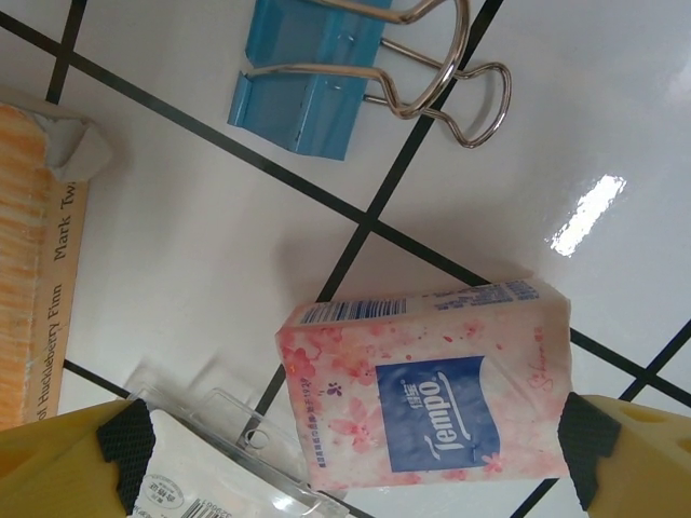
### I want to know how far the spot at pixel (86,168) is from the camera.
around 12.4 centimetres

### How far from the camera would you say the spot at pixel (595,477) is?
around 8.1 centimetres

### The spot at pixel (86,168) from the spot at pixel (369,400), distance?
around 10.5 centimetres

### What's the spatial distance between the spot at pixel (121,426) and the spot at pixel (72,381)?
around 9.1 centimetres

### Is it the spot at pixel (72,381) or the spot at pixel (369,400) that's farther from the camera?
the spot at pixel (72,381)

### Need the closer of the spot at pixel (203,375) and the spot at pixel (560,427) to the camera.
the spot at pixel (560,427)

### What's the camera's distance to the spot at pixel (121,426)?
around 8.3 centimetres

